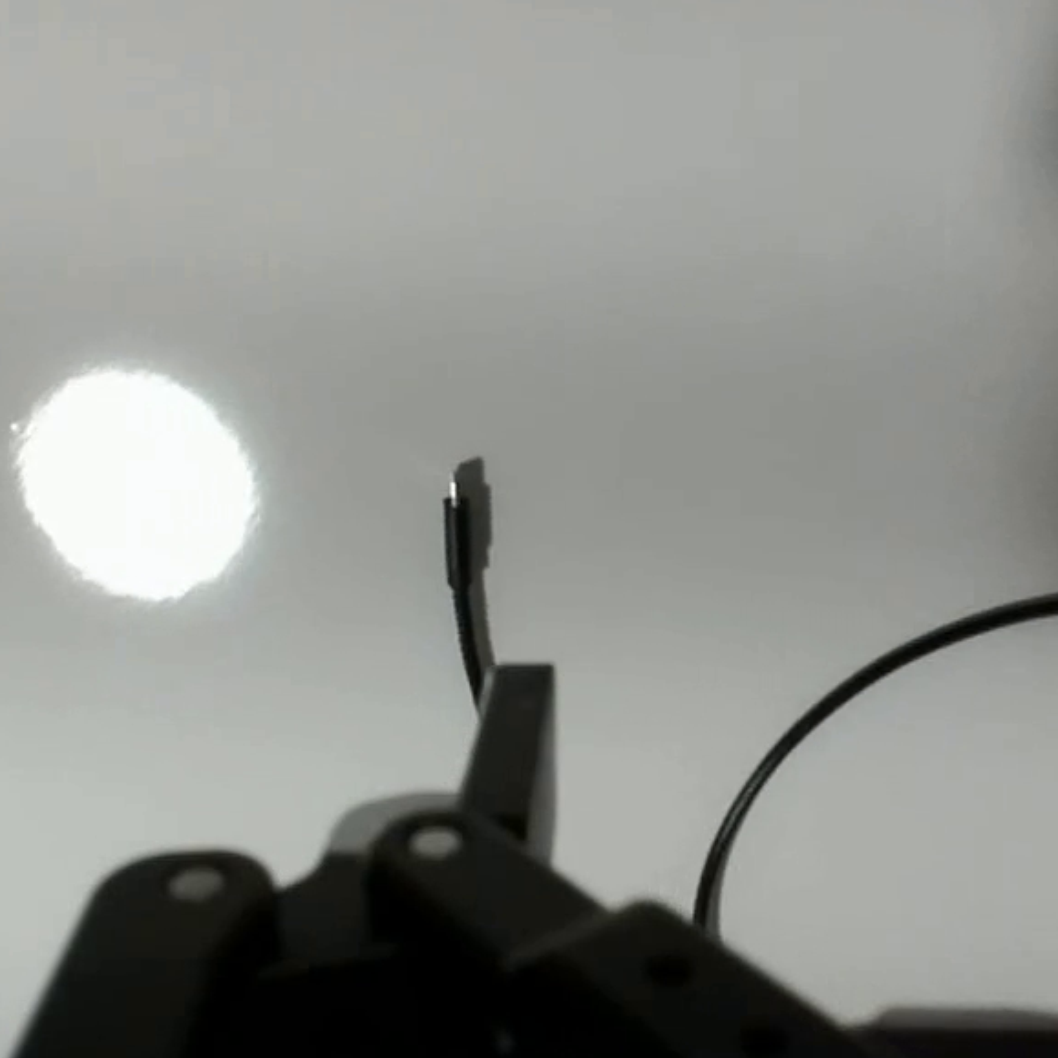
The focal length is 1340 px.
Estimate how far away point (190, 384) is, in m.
0.291
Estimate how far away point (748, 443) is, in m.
0.288
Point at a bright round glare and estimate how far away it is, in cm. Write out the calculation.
Position in the image: (134, 465)
Opposite edges: (49, 396), (224, 570)
Size in the image = √((224 − 49)² + (570 − 396)²) = 247 px
Physical size ≈ 5.3 cm
Distance from the camera = focal length × physical size / size in the image = 1340 × 5.3 / 247 = 28.8 cm
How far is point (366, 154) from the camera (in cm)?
27.0
